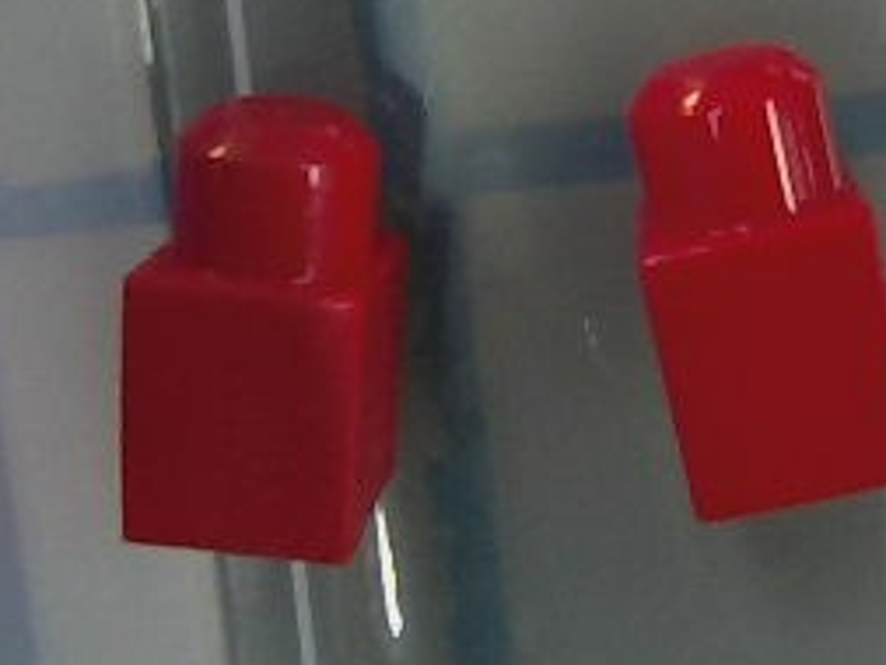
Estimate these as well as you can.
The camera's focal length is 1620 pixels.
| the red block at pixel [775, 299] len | 0.06 m |
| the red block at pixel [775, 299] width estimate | 0.03 m |
